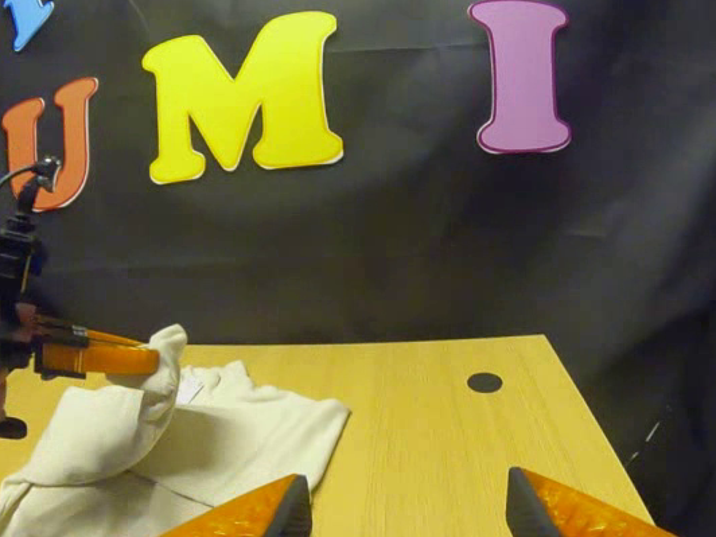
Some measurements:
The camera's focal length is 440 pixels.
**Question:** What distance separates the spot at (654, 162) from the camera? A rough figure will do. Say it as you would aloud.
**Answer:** Fifty-eight centimetres

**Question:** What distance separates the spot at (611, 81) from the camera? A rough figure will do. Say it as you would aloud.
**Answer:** Fifty-four centimetres

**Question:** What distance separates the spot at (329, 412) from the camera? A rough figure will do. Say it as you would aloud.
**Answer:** Fifty-three centimetres

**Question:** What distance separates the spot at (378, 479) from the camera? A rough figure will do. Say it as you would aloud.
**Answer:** Forty-three centimetres

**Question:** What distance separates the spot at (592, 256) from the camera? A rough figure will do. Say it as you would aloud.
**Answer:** Sixty-five centimetres

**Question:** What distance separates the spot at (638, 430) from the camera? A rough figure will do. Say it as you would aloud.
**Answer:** Seventy-seven centimetres

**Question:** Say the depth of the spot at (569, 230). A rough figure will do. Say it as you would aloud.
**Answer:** Sixty-four centimetres

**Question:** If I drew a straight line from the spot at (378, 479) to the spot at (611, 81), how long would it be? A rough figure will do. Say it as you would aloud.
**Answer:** Seventy-three centimetres

